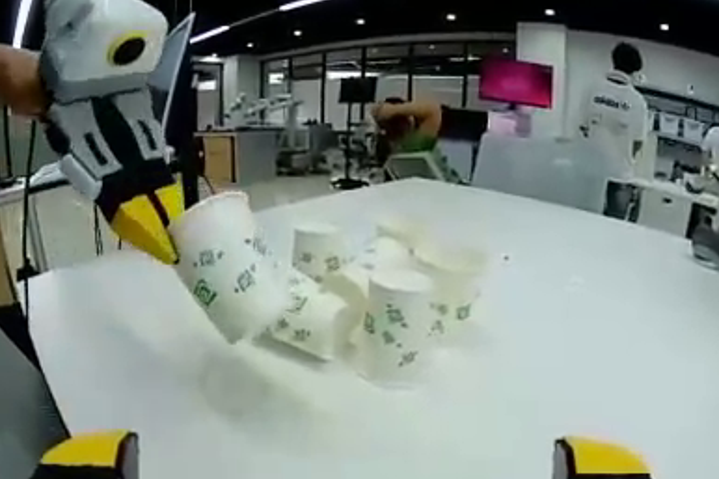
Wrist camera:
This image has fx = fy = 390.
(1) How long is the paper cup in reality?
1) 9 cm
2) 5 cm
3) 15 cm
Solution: 1
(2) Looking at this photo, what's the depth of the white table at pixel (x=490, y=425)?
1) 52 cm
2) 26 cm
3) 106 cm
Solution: 2
